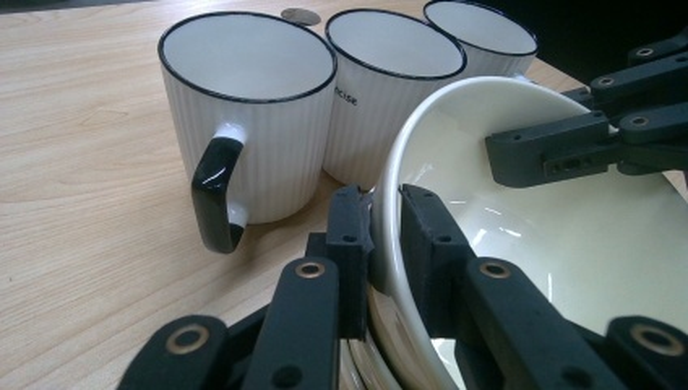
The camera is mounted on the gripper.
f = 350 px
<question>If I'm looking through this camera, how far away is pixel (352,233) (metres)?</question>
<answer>Around 0.078 metres</answer>
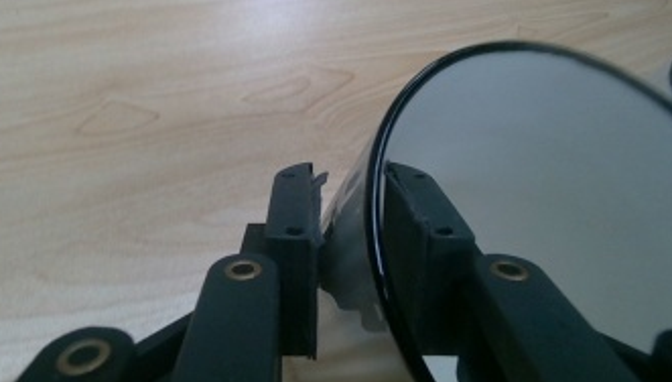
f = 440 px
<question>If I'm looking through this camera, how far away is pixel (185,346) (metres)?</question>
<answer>Around 0.056 metres</answer>
